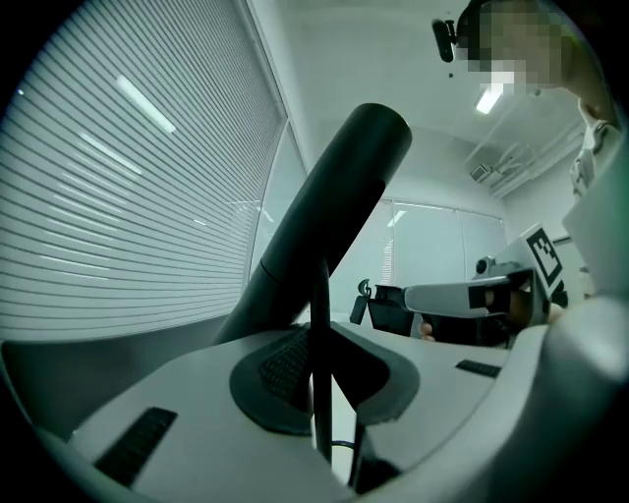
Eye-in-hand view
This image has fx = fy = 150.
How far off is the spot at pixel (421, 128) from whoever took this picture?
A) 1.12 m
B) 1.79 m
Answer: B
What's the distance from my viewpoint to the spot at pixel (398, 279)?
A) 1.72 m
B) 0.42 m
C) 0.85 m
D) 3.47 m
Answer: A
Calculate the distance from the spot at pixel (421, 128) to the spot at pixel (398, 279).
A) 2.61 m
B) 5.17 m
C) 1.32 m
D) 10.26 m
Answer: A
how far away is the spot at pixel (411, 195) from the camera in this shot
A) 2.99 m
B) 4.97 m
C) 1.79 m
Answer: C
